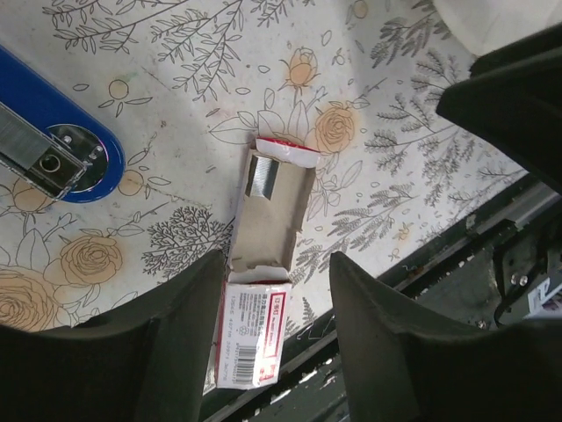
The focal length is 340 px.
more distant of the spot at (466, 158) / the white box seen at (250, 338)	The spot at (466, 158)
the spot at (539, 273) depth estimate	0.327 m
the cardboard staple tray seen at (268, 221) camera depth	0.198 m
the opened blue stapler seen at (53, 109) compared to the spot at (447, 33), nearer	The opened blue stapler seen at (53, 109)
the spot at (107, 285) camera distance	0.172 m
